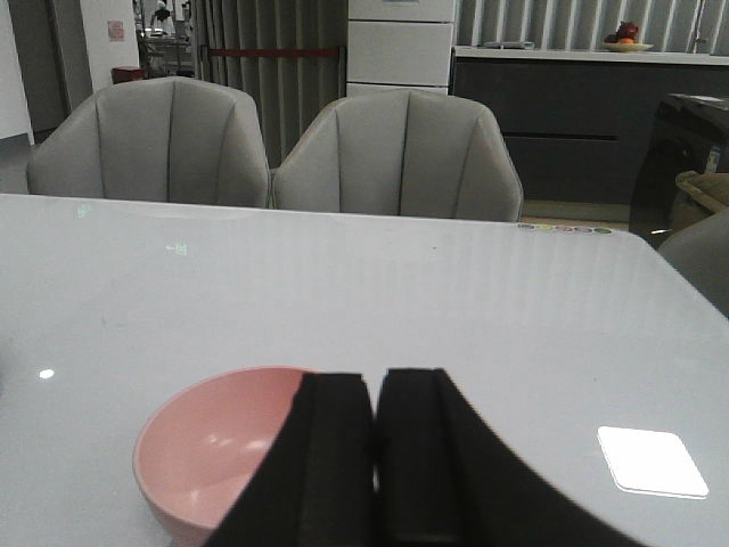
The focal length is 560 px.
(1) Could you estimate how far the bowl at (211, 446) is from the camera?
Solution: 36.7 cm
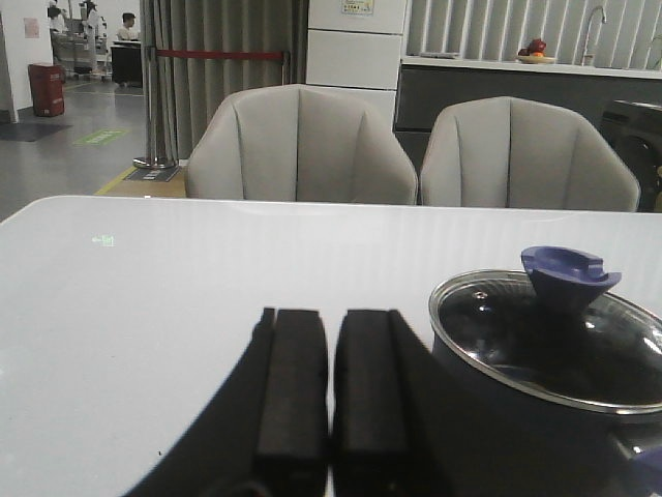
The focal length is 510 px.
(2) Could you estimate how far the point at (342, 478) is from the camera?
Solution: 7.8 cm
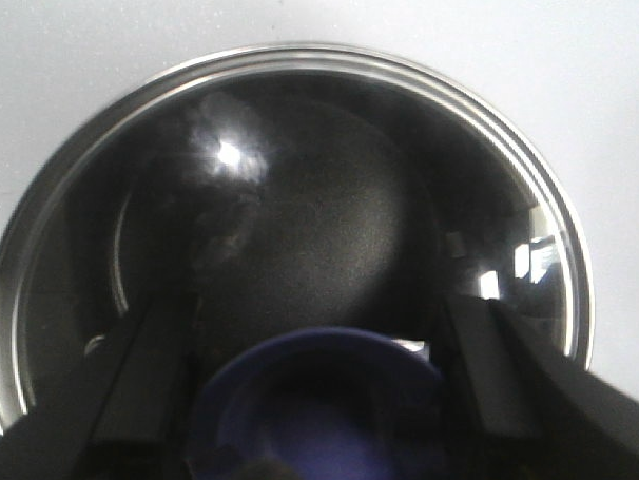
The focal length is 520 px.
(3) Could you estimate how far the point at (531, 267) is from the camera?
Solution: 19.4 cm
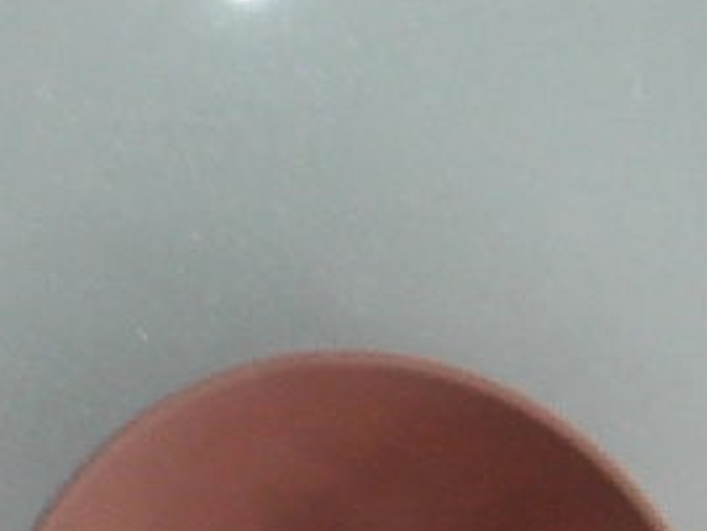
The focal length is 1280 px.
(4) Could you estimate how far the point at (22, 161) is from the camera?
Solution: 30.9 cm
